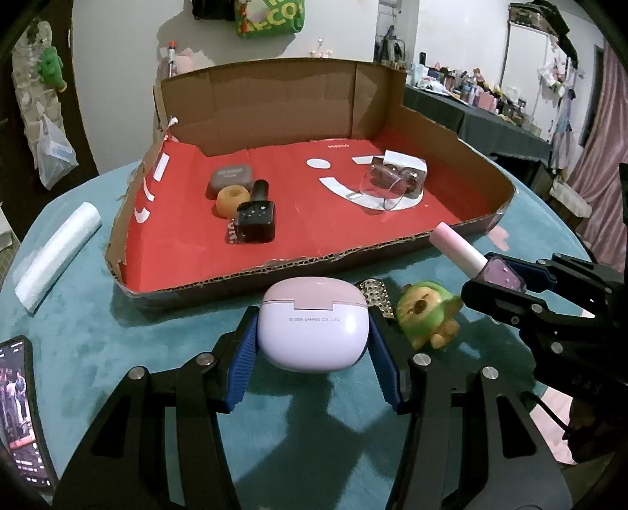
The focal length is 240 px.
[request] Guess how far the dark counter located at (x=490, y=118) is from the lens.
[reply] 33.9 in
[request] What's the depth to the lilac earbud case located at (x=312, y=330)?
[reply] 3.8 in
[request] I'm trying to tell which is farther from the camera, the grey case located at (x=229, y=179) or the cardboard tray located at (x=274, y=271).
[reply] the grey case
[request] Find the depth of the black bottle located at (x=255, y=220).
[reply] 7.7 in
